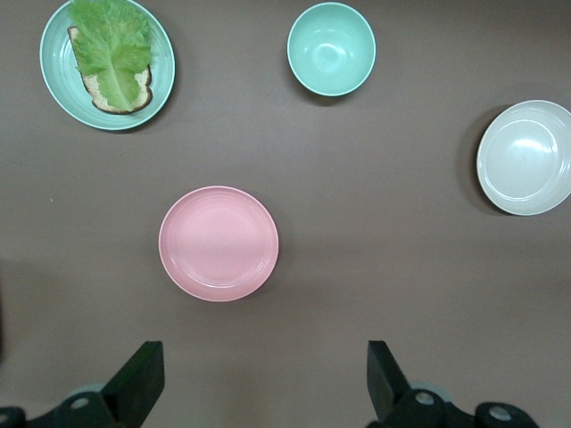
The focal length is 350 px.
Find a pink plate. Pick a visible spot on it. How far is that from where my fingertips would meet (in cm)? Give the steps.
Where the fingertips would meet: pixel (266, 348), depth ≈ 16.4 cm
Pink plate: pixel (219, 243), depth ≈ 60.2 cm
Forward = object depth - fingertip depth = 60.2 - 16.4 = 43.8 cm
Right of the fingertips ≈ -11.0 cm
Down from the fingertips ≈ -1.7 cm
Total distance = √(forward² + right² + down²) = √(43.8² + (-11.0)² + (-1.7)²) = 45.2 cm
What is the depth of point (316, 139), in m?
0.588
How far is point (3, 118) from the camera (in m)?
0.550
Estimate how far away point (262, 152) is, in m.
0.586
